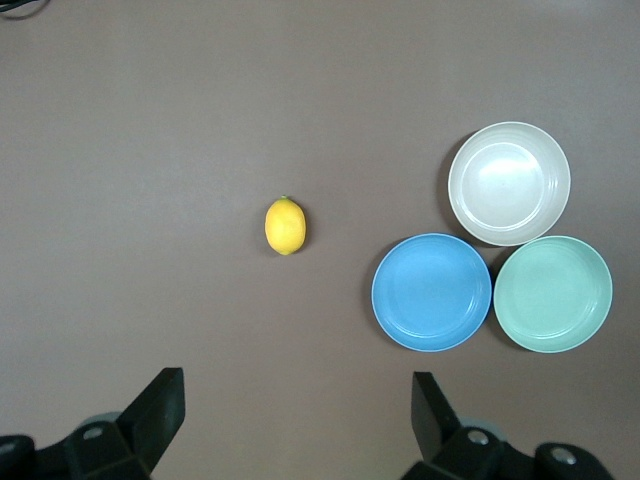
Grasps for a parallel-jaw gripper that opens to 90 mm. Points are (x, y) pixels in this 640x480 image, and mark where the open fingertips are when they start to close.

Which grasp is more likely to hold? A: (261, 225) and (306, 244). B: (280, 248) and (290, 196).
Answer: A

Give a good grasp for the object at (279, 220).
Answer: [[260, 225], [311, 225]]

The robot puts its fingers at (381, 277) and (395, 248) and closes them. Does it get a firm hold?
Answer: No

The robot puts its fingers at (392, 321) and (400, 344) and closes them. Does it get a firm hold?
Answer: No

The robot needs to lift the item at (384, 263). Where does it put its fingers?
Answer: [[456, 268], [479, 250]]

